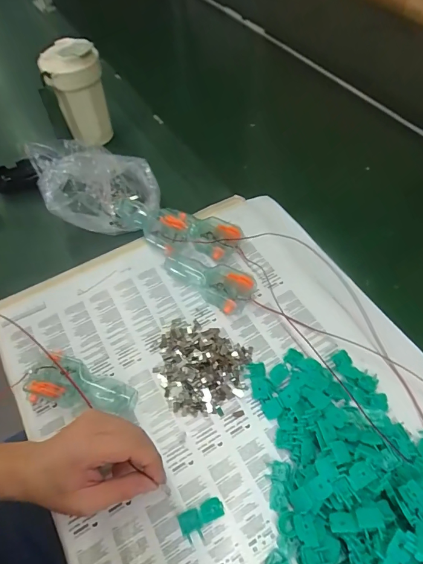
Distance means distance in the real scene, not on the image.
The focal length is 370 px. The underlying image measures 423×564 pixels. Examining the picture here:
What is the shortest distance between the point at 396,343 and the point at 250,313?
196 millimetres

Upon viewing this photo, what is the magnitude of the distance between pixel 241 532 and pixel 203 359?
6.69 inches

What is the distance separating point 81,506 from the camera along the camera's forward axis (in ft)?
1.051

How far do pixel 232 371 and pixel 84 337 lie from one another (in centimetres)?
18.8

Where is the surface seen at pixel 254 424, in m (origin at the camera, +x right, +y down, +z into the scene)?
(0.047, 0.156, 0.401)

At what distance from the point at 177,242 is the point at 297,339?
0.671ft

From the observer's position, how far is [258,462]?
379 mm

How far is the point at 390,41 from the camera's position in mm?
914

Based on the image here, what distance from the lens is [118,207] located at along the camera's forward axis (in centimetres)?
55.0

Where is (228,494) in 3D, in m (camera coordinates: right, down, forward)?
(0.016, 0.210, 0.363)

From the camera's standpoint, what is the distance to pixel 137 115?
0.698 meters

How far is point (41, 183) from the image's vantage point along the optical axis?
52.2 centimetres

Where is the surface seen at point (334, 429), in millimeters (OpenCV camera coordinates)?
(124, 149, 372)

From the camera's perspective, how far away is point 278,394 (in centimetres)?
40.8

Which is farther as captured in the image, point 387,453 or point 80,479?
point 387,453

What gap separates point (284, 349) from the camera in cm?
44.4

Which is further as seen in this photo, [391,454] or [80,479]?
[391,454]

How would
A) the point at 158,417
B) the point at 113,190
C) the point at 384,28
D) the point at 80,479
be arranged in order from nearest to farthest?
the point at 80,479, the point at 158,417, the point at 113,190, the point at 384,28

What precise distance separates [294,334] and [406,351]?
14.9cm

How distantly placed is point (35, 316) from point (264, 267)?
1.016 feet

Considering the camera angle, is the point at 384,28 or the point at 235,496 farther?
the point at 384,28

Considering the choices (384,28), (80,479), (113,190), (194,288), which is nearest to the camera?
(80,479)

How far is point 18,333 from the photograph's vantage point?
45.5 centimetres
